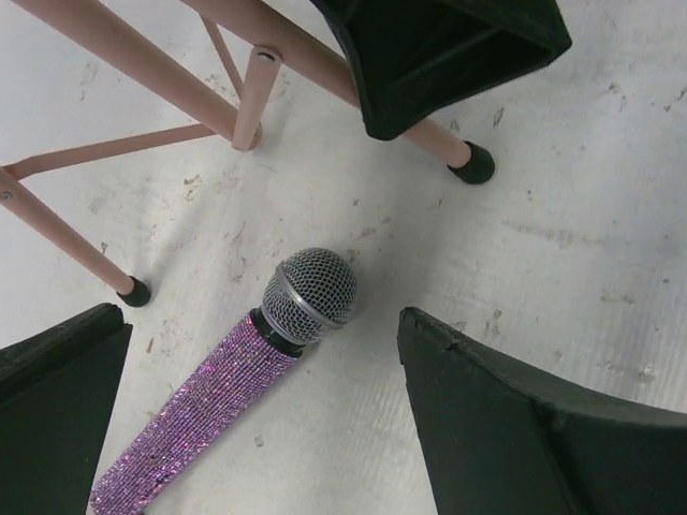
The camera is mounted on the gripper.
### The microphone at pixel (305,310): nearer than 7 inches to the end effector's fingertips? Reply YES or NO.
YES

